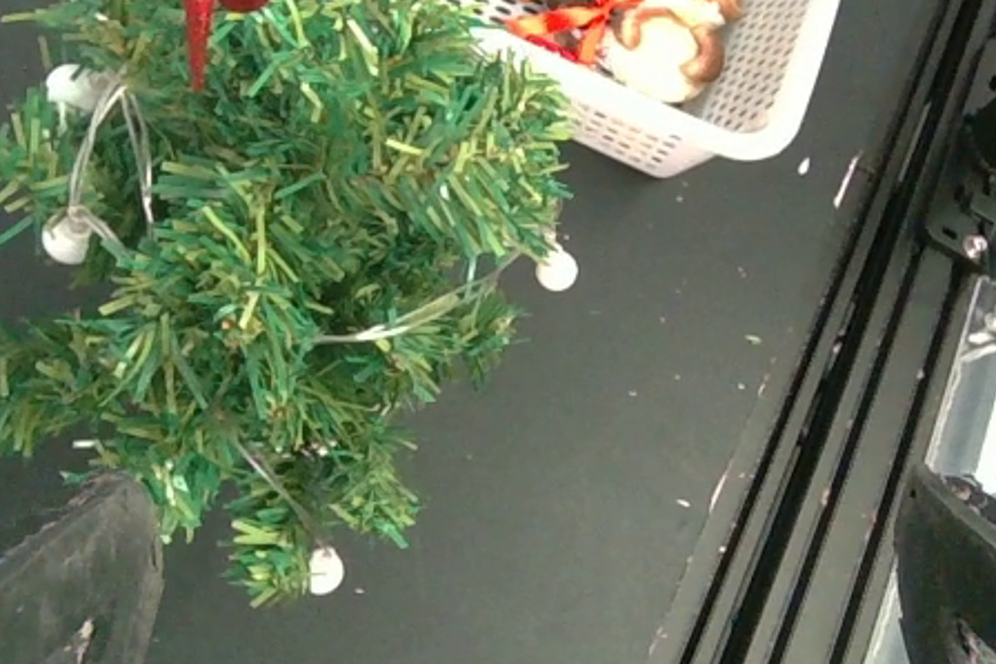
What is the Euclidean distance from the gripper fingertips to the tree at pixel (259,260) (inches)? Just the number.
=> 5.4
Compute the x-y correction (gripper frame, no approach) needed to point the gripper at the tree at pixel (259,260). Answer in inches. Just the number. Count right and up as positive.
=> [-2.7, -1.2]
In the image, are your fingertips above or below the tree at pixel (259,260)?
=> below
